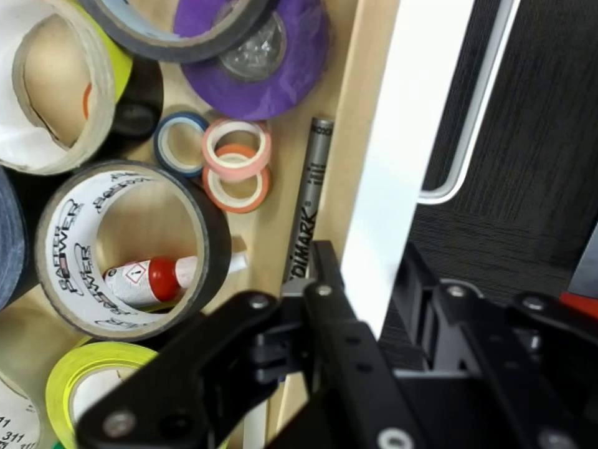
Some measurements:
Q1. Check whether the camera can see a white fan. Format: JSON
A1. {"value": false}

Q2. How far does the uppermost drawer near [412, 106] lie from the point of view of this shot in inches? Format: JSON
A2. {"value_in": 5.5}

